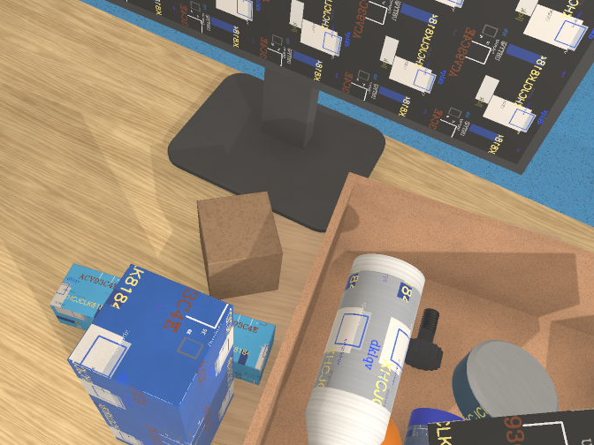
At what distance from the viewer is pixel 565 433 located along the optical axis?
392mm

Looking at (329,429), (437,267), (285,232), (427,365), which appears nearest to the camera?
(329,429)

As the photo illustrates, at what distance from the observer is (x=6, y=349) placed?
1.824ft

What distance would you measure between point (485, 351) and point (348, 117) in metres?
0.344

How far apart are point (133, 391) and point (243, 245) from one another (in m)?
0.210

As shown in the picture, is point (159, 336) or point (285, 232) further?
point (285, 232)

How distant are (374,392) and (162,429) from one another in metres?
0.149

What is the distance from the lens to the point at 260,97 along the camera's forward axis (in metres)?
0.745

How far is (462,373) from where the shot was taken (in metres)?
0.503

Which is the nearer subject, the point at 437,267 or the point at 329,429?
the point at 329,429

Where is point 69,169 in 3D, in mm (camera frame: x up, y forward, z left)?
(58, 674, 252)

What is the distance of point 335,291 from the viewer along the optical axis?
612 millimetres

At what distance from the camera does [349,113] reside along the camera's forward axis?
180.2cm

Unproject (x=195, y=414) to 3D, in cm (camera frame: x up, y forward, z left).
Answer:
(-12.9, 40.8, 6.8)

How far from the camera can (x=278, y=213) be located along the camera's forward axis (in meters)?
0.658

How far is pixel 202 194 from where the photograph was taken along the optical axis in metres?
0.671

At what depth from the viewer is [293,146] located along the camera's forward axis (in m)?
0.706

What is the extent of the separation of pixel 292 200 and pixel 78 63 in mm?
340

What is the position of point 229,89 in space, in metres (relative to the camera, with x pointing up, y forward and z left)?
(0.165, 0.748, 0.084)

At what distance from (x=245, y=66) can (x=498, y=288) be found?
143.4 centimetres

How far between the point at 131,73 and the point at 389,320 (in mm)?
496

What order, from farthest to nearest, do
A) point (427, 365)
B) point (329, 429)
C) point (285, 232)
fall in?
point (285, 232) > point (427, 365) > point (329, 429)
